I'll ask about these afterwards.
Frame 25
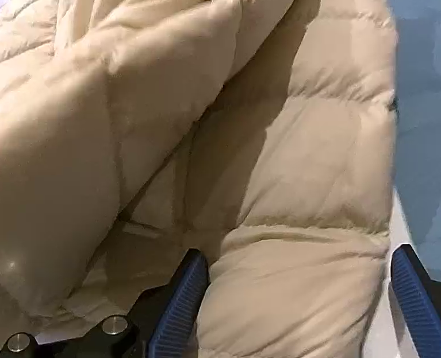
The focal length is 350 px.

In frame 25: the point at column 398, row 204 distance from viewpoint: 0.140 meters
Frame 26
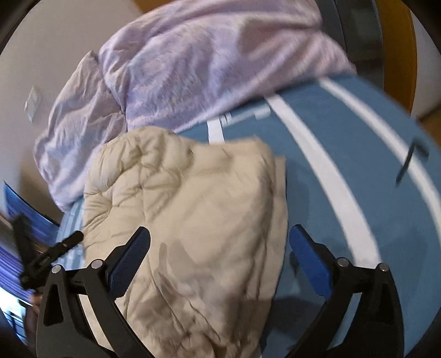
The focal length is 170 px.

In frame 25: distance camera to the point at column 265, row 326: 0.099 meters
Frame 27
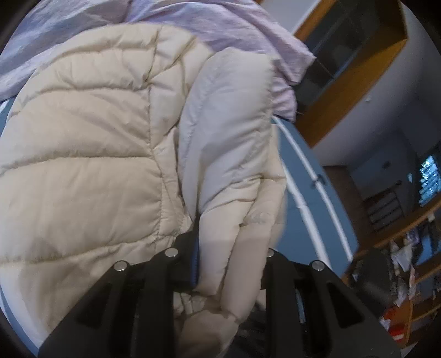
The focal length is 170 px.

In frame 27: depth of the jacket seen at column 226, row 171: 0.097 meters
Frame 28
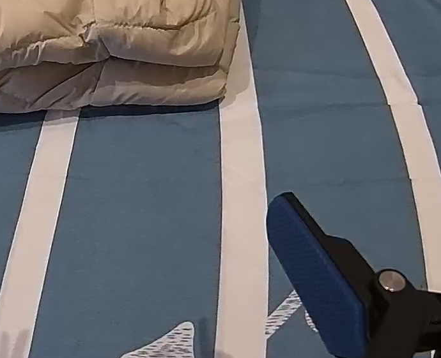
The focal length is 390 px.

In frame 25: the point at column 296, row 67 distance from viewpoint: 0.119 meters
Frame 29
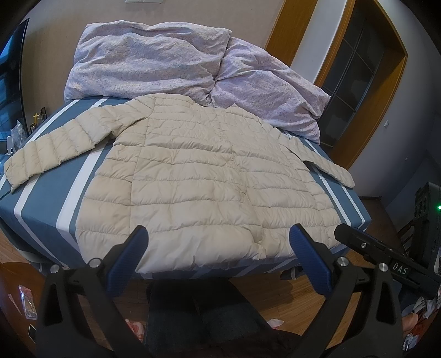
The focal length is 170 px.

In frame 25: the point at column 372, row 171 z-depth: 0.107 meters
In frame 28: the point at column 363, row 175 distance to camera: 0.256 meters
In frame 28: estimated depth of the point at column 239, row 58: 0.303 meters
